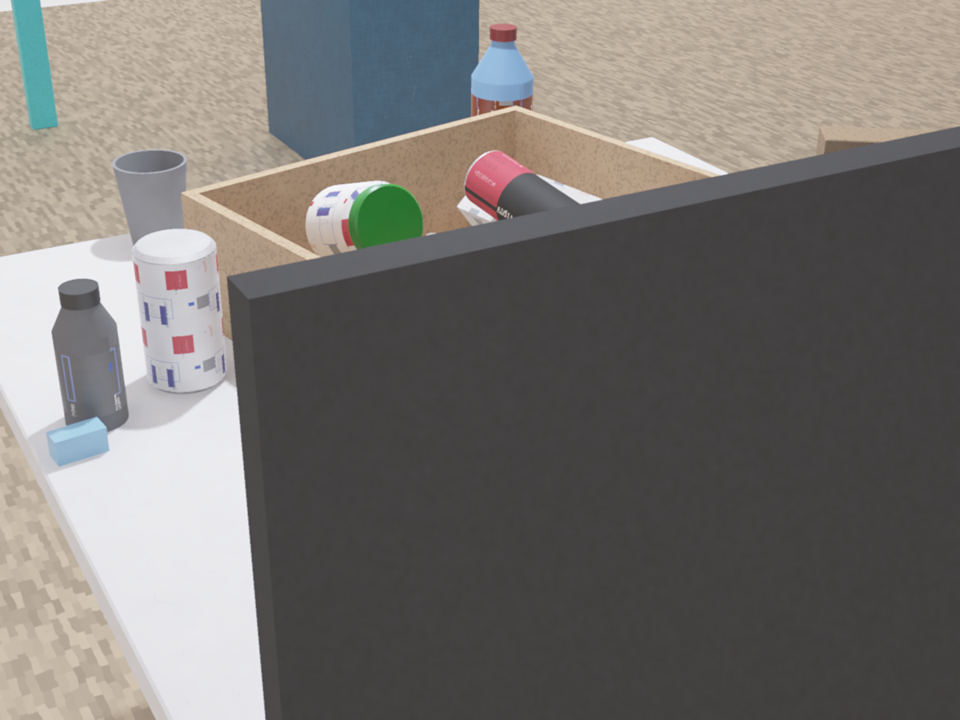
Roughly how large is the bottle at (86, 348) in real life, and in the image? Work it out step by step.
Real size ≈ 10.7 cm
Endpoints: (77, 278), (96, 416)
Apparent size = √((96 - 77)² + (416 - 278)²) = 139 px
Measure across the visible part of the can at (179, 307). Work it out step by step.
Real size ≈ 13.3 cm
Endpoints: (172, 230), (188, 393)
Apparent size = √((188 - 172)² + (393 - 230)²) = 164 px
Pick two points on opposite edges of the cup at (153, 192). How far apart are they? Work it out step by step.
Real size ≈ 6.5 cm
Endpoints: (121, 201), (185, 184)
Apparent size = √((185 - 121)² + (201 - 184)²) = 66 px
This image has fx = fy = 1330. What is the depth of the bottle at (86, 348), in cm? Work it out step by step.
Distance = focal length × real size / apparent size = 1330 × 10.7 / 139 = 102.4 cm
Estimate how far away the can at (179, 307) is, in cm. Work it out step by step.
Distance = focal length × real size / apparent size = 1330 × 13.3 / 164 = 107.9 cm
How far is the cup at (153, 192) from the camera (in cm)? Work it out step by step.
Distance = focal length × real size / apparent size = 1330 × 6.5 / 66 = 131.0 cm
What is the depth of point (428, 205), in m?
1.356
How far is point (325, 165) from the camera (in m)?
1.250
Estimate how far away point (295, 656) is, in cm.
48.8
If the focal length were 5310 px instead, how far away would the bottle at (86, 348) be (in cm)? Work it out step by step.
Distance = focal length × real size / apparent size = 5310 × 10.7 / 139 = 408.8 cm
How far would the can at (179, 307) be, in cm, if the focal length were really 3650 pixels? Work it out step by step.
Distance = focal length × real size / apparent size = 3650 × 13.3 / 164 = 296.0 cm
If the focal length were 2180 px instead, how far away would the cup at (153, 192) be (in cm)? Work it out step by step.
Distance = focal length × real size / apparent size = 2180 × 6.5 / 66 = 214.7 cm
